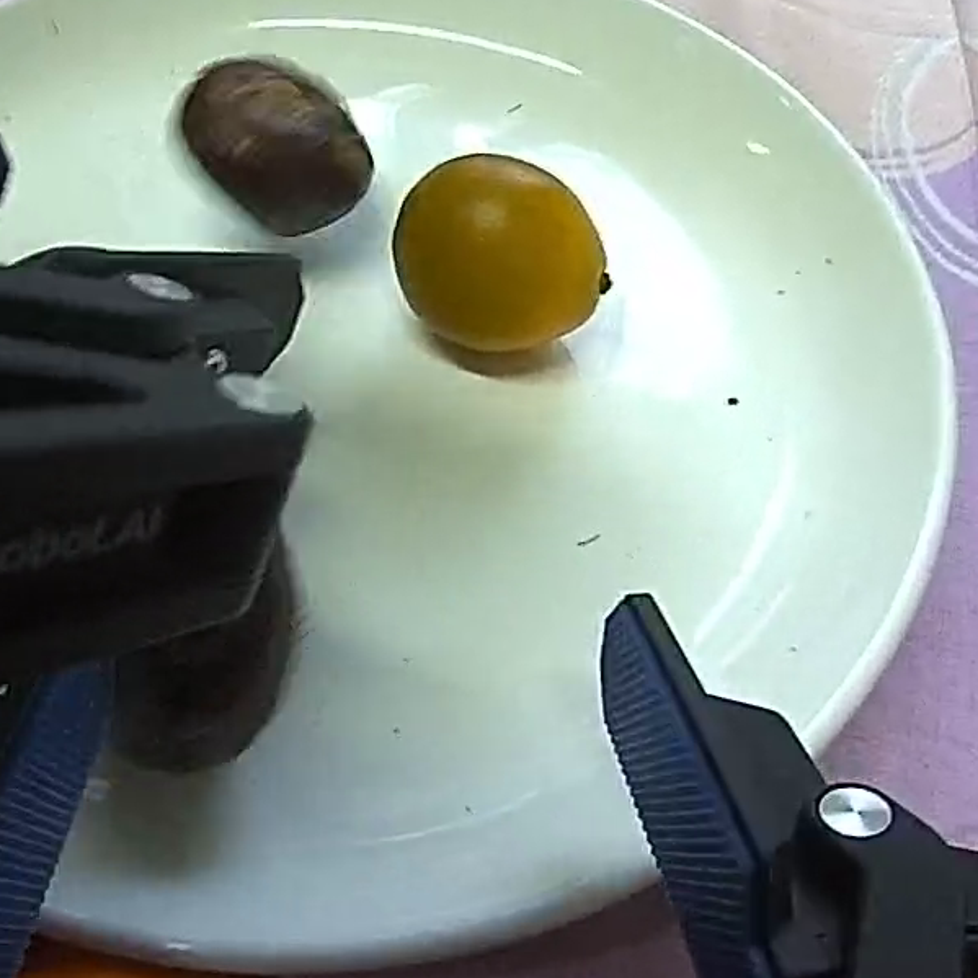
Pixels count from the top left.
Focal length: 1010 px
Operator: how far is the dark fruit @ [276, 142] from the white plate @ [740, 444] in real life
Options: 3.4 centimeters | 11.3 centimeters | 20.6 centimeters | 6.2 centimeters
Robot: 11.3 centimeters
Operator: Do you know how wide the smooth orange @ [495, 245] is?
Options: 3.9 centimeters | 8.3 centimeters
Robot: 3.9 centimeters
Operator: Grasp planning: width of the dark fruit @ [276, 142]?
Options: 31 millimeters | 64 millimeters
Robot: 31 millimeters
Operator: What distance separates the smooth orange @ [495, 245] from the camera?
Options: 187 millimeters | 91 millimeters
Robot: 187 millimeters
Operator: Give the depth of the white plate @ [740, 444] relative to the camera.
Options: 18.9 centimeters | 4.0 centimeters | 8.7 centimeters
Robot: 18.9 centimeters
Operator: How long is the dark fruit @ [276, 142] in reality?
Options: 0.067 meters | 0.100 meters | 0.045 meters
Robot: 0.045 meters
